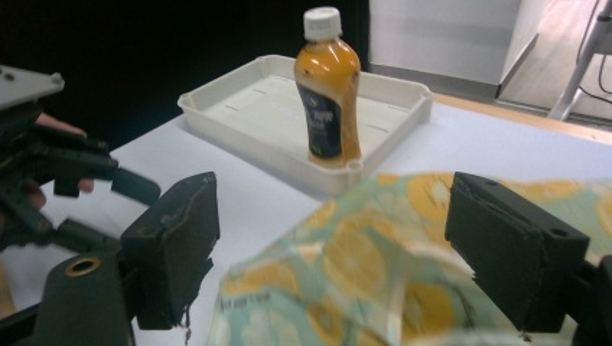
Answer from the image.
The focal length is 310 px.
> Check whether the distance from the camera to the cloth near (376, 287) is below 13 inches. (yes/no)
Yes.
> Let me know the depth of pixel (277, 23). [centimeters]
144.8
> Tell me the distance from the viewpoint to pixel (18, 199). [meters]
0.206
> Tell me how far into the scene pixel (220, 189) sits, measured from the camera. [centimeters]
36.4
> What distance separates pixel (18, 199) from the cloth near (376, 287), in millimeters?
240
